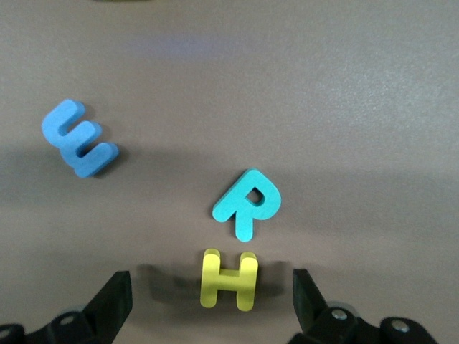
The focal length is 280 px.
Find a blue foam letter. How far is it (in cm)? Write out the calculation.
Pixel: (234, 202)
Endpoints: (235, 219), (270, 181)
Apparent span = sqrt((270 - 235)^2 + (219 - 181)^2) = 52 px
Physical span: about 2.7 cm
Distance from the camera = focal length * physical span / apparent span = 280 * 2.7 / 52 = 14.5 cm
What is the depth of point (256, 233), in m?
0.154
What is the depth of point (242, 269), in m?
0.149
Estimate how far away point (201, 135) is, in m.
0.148
